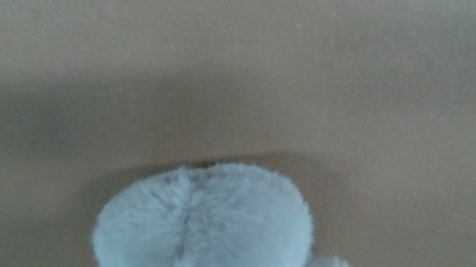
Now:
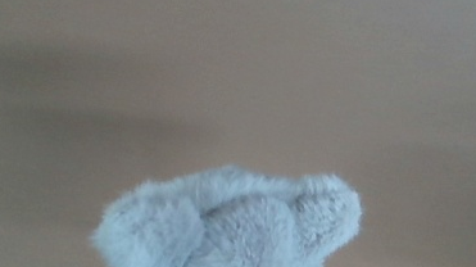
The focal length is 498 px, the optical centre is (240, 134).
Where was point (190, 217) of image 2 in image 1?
moved
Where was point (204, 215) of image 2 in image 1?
moved
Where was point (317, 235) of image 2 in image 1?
moved
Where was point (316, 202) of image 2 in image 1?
moved
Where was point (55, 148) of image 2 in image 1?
out of view
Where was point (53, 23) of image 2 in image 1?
[45, 183]
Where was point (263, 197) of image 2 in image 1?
moved
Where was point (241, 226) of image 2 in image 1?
moved
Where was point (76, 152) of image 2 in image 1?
out of view
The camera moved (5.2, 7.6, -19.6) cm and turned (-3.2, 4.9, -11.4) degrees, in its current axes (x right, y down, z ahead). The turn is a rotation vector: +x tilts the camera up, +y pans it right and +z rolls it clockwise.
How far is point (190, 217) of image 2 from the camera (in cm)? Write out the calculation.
In image 1: it moved, so can't triangulate
Depth ≈ 13.1 cm
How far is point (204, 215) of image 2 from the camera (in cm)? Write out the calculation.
In image 1: it moved, so can't triangulate
Depth ≈ 13.5 cm
